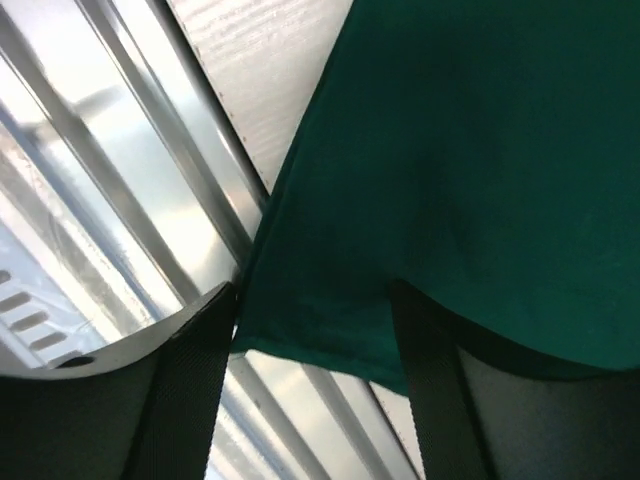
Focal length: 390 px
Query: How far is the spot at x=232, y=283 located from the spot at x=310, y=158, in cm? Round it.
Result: 6 centimetres
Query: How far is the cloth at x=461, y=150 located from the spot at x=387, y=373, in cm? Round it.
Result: 10 centimetres
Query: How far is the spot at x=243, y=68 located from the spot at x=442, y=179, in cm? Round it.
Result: 7 centimetres
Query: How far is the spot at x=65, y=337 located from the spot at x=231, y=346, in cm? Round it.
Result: 7 centimetres
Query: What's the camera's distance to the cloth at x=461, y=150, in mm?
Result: 124 millimetres
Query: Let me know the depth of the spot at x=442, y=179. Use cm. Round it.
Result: 13 centimetres
